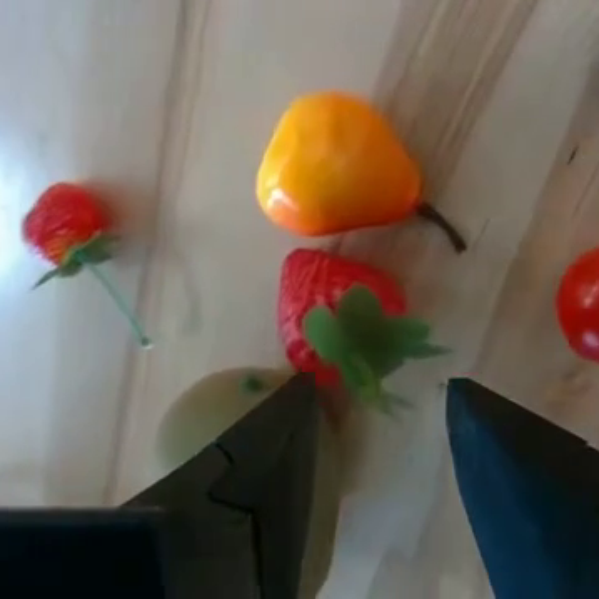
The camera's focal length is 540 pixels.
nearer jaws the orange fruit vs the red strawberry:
red strawberry
